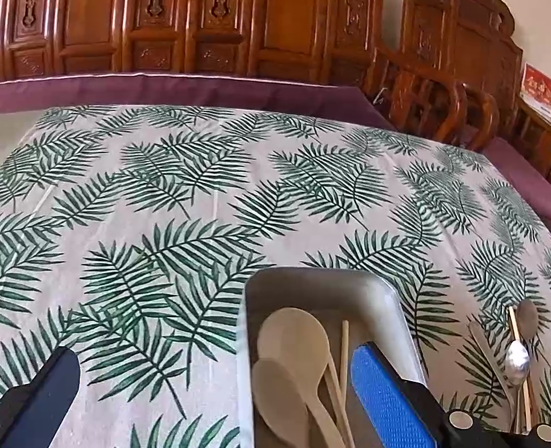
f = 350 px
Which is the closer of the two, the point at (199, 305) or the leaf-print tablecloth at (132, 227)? point at (199, 305)
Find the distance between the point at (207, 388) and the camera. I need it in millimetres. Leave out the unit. 224
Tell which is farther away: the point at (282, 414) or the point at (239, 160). point at (239, 160)
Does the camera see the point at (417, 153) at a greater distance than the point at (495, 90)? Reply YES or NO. NO
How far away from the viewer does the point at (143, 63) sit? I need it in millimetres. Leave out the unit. 1064
